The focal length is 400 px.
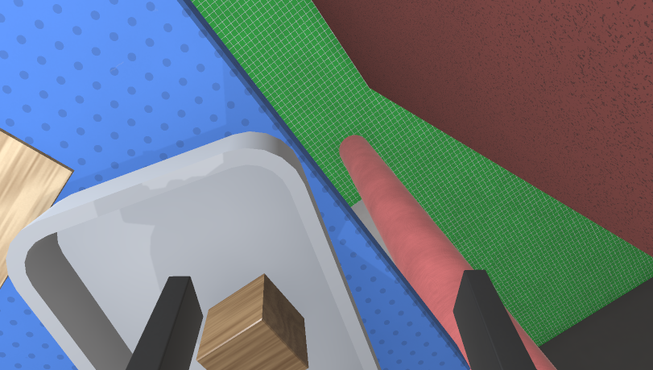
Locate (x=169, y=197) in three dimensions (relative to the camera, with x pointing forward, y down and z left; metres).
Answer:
(0.206, 0.007, 0.080)

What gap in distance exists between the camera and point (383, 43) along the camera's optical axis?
59.1cm

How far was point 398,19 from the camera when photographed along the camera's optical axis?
44.9 centimetres

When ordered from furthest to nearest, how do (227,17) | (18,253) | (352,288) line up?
1. (227,17)
2. (352,288)
3. (18,253)

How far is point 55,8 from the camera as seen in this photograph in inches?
6.83

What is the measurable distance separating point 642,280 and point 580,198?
1.54 metres

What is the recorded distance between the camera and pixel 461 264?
51.2 centimetres

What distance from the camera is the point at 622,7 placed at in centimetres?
16.1

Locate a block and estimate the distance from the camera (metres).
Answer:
(254, 334), 0.193 metres

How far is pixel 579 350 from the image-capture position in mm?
1425

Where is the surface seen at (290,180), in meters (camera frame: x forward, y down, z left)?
(0.180, -0.002, 0.016)

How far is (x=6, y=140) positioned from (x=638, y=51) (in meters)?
0.28

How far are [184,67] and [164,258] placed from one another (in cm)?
10.1

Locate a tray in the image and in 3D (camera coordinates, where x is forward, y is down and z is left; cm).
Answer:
[196, 238], at (21.5, 2.8, 7.0)

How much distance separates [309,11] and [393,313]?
93.7 cm

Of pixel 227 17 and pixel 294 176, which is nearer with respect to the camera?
pixel 294 176

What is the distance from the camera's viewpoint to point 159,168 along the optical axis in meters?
0.19

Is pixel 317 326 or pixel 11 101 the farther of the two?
pixel 317 326

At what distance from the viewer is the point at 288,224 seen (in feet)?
0.72
